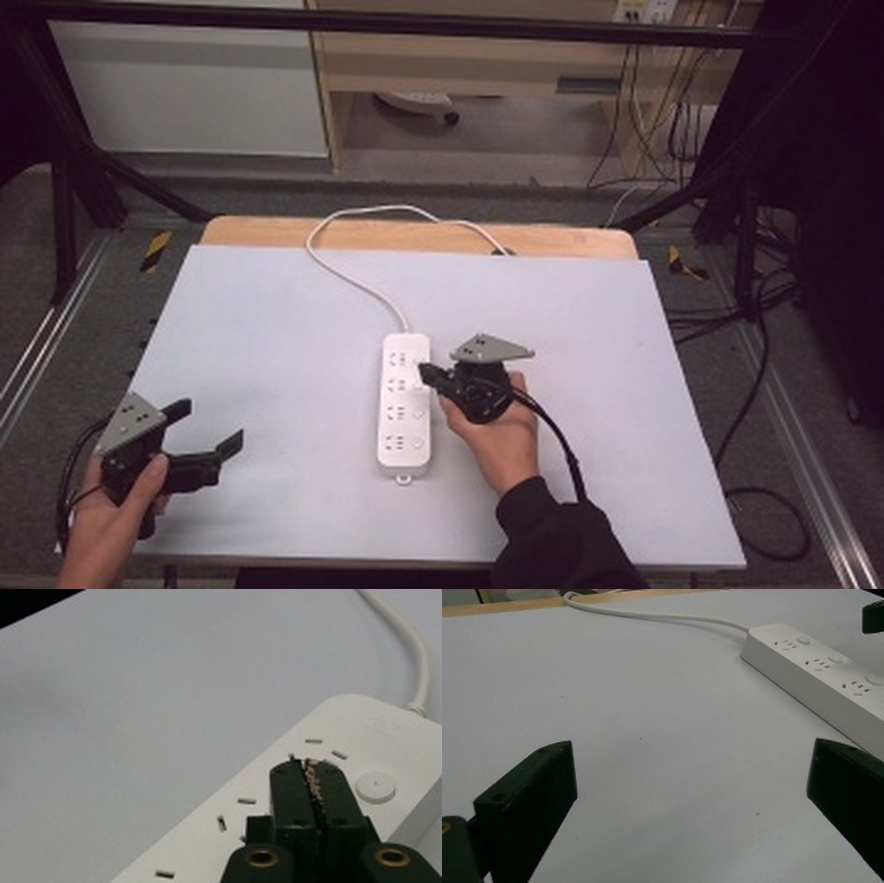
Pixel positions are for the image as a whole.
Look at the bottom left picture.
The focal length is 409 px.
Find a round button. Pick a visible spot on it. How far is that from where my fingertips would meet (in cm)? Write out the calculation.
Where the fingertips would meet: pixel (301, 810), depth ≈ 11.2 cm
Round button: pixel (375, 786), depth ≈ 16.1 cm
Ahead = object depth - fingertip depth = 16.1 - 11.2 = 4.9 cm
Right of the fingertips ≈ 3.3 cm
Down from the fingertips ≈ -0.7 cm
Straight-line distance = sqrt(ahead^2 + right^2 + down^2) = sqrt(4.9^2 + 3.3^2 + (-0.7)^2) = 5.9 cm
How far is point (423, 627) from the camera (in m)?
0.305
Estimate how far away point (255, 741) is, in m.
0.241
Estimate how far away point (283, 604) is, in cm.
37.3
